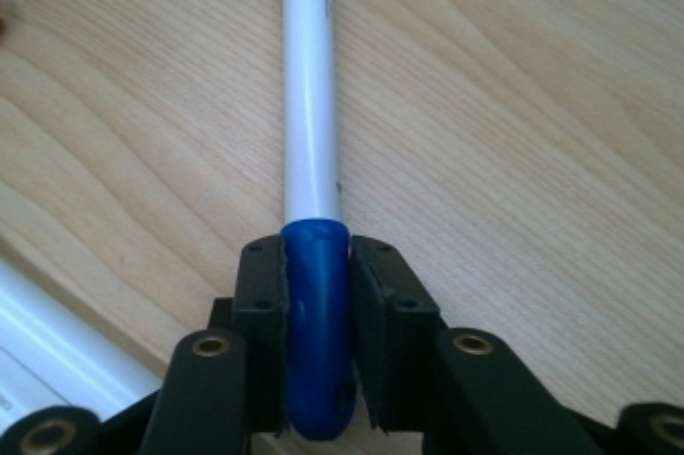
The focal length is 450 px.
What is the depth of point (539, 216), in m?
0.123
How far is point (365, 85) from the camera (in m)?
0.136
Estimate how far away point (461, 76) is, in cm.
13.8
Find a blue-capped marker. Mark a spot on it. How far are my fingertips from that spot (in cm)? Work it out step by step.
Where the fingertips would meet: at (314, 268), depth ≈ 11.2 cm
Blue-capped marker: at (312, 150), depth ≈ 9.8 cm
Ahead = object depth − fingertip depth = 9.8 − 11.2 = -1.4 cm
Right of the fingertips ≈ -0.2 cm
Down from the fingertips ≈ -2.7 cm
Straight-line distance = √(ahead² + right² + down²) = √((-1.4)² + (-0.2)² + (-2.7)²) = 3.0 cm
